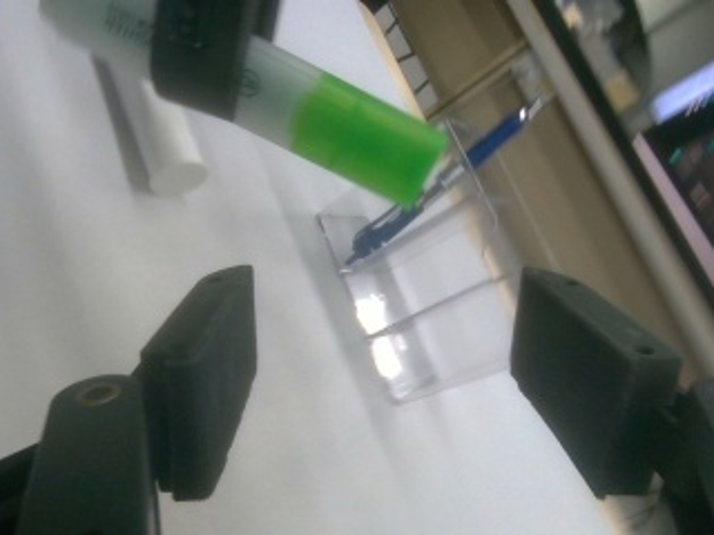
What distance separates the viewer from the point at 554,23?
1000mm

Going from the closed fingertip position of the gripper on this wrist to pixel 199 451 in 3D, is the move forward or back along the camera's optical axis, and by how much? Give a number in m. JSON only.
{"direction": "back", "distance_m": 0.044}

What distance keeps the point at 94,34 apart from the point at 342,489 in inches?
7.96

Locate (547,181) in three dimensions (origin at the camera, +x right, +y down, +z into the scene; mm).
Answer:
(627, -283, 1618)

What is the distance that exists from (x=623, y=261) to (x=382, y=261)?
1.446m

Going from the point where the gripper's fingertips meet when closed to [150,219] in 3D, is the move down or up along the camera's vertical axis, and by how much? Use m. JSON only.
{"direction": "up", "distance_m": 0.027}

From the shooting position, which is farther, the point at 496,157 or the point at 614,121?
the point at 614,121

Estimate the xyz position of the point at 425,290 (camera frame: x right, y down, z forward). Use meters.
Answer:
(0.036, 0.012, 0.260)

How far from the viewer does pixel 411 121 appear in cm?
13.2

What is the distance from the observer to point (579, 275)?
1573 millimetres

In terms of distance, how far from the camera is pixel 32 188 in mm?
175

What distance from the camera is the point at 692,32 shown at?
10.470ft

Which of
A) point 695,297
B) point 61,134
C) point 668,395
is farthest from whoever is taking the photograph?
point 695,297

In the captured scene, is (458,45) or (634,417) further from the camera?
(458,45)

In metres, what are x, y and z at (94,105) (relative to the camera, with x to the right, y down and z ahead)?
(-0.117, -0.072, 0.212)

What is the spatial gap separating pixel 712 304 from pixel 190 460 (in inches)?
51.70

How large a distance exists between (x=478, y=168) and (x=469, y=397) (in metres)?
0.162

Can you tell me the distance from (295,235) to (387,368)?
0.306 feet

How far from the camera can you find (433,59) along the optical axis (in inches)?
68.24

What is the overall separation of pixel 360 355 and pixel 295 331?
4.8 centimetres

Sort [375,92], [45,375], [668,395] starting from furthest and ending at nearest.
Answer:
[375,92]
[45,375]
[668,395]

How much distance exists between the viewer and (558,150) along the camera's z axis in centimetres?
158.9

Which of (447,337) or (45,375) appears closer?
(45,375)

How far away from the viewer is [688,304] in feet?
3.695

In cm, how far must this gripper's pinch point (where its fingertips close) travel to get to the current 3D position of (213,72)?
6.9

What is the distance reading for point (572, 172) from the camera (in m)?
1.567

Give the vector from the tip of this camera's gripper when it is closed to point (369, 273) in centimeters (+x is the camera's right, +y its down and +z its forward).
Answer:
(0.2, -0.3, 16.9)
